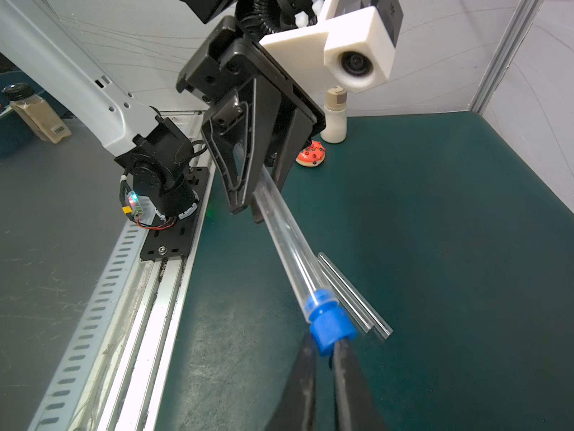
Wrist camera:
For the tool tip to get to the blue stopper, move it 0.2 cm right, 1.1 cm up and 0.0 cm forward.
